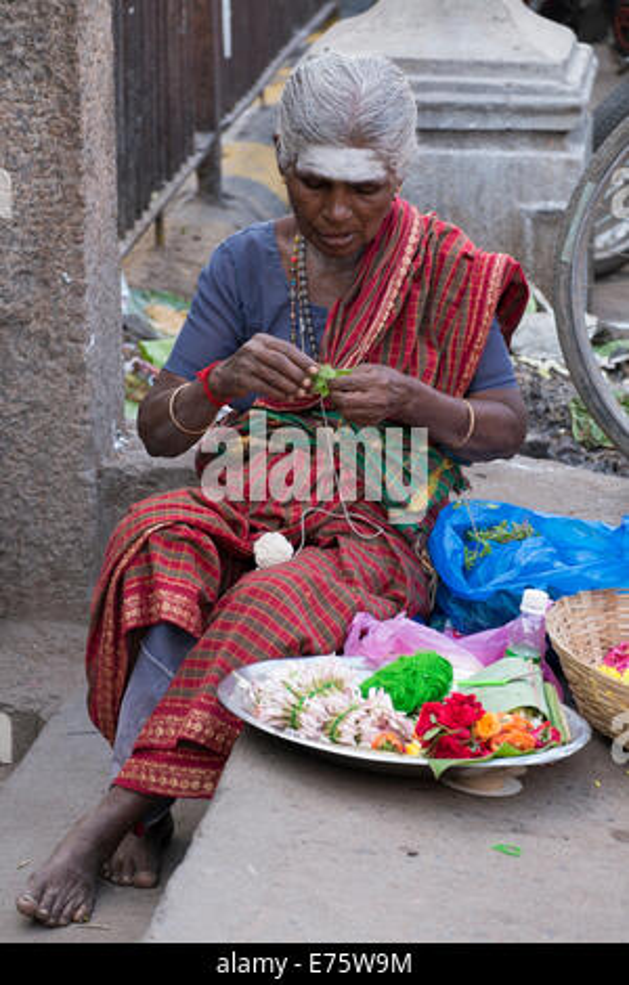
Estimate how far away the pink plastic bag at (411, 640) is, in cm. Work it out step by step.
Edges: (343, 648), (482, 664)
Real size: about 26.3 cm
Size in pixels = sqrt((482 - 343)^2 + (664 - 648)^2) = 140 px
Focal length: about 1480 px
Distance = focal length * real size / size in pixels = 1480 * 26.3 / 140 = 278.0 cm
